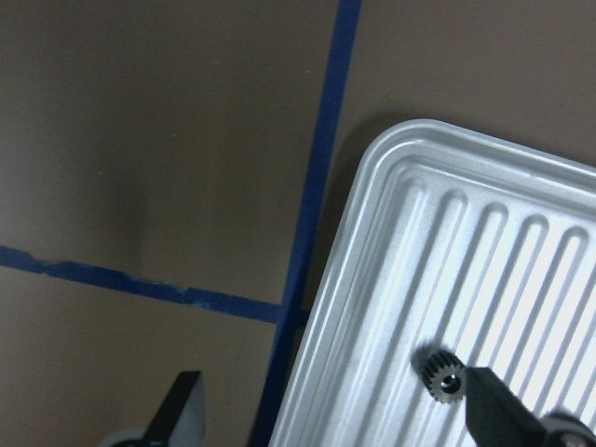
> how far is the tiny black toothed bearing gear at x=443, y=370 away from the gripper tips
around 7.4 cm
